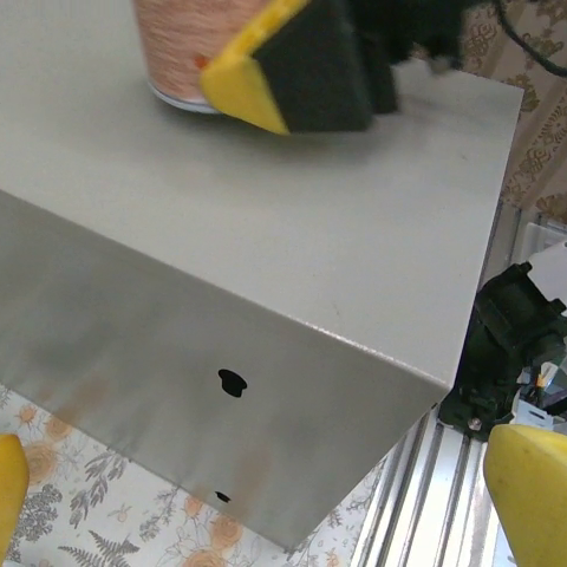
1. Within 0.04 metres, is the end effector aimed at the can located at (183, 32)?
no
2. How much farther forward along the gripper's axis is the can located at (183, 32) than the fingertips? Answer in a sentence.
The along-axis distance from the fingertips to the can located at (183, 32) works out to 13.4 centimetres.
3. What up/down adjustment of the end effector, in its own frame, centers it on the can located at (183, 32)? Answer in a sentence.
For the arm to point straight at the can located at (183, 32), its up/down shift in the gripper's frame is 8.2 centimetres up.
